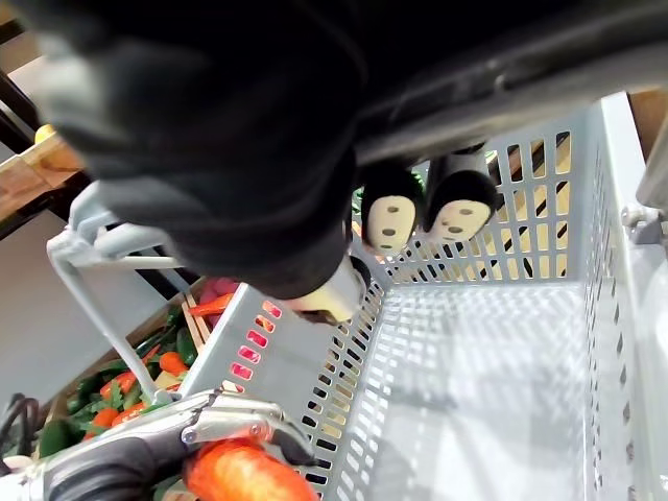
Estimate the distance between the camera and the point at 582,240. 27.2cm.
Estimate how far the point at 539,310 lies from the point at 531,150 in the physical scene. 16.2cm.
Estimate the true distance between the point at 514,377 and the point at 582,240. 13.7cm.
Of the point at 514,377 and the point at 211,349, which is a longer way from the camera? The point at 514,377.
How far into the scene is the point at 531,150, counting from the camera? 24.4cm.
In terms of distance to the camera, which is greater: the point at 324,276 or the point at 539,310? The point at 539,310.
